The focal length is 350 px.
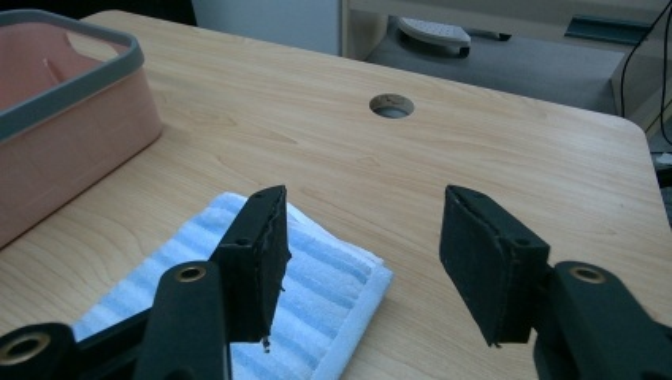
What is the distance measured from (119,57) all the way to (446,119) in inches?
11.93

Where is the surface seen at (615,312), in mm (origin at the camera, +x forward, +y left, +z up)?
(55, -45, -20)

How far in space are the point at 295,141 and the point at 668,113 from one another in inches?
54.94

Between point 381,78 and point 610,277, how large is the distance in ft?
1.28

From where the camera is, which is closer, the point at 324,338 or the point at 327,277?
the point at 324,338

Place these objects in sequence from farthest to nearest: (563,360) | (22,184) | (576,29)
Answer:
1. (576,29)
2. (22,184)
3. (563,360)

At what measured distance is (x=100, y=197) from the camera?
0.28 m

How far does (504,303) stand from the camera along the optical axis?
7.1cm

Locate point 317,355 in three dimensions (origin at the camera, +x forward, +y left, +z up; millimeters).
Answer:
(179, 9, -87)

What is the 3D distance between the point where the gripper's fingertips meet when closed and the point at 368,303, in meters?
0.10

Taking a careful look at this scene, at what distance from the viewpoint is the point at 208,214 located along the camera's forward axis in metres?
0.24

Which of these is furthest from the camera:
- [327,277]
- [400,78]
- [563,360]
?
[400,78]

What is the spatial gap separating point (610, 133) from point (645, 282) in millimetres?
179

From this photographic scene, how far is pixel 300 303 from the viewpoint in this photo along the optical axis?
20.3 cm

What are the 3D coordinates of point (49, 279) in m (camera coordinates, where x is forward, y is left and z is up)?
(0.232, 0.194, -0.061)

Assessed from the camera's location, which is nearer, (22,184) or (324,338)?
(324,338)

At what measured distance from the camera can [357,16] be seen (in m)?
1.46

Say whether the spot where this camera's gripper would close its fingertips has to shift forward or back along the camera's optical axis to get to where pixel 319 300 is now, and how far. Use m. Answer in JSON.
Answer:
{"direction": "forward", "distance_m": 0.089}

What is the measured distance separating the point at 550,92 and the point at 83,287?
5.707 feet

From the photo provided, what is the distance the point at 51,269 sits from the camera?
0.779 feet

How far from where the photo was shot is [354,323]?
7.39 inches

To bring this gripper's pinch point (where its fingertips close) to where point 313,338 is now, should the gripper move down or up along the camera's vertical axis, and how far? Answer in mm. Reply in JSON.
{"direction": "down", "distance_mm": 74}

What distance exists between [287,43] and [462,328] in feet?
4.99

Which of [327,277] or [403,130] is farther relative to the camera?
[403,130]

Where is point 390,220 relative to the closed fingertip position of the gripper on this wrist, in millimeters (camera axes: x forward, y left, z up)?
(155, -34, -18)

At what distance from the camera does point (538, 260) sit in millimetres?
68

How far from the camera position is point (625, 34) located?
103.9 cm
